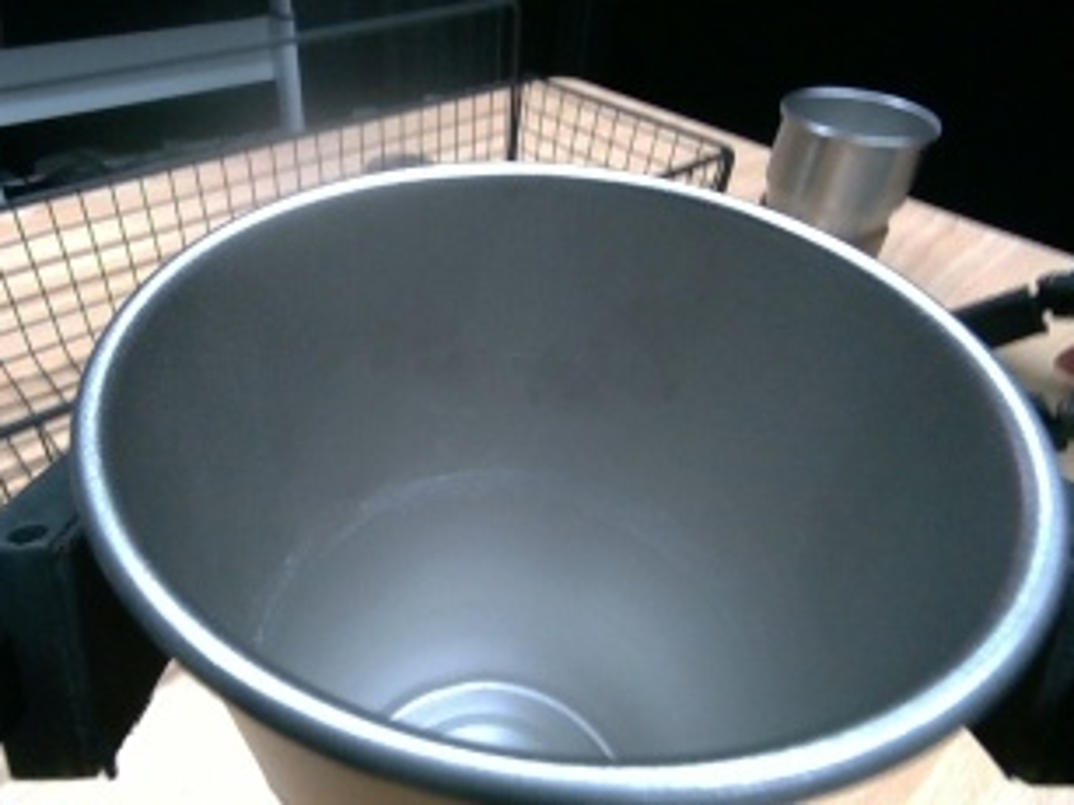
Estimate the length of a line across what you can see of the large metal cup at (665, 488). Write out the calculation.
True size ≈ 7.6 cm
Edge pixels: (73, 466), (1063, 503)
Size in the image = √((1063 − 73)² + (503 − 466)²) = 991 px
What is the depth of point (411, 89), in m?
2.460
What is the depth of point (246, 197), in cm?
47.5
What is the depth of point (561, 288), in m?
0.098
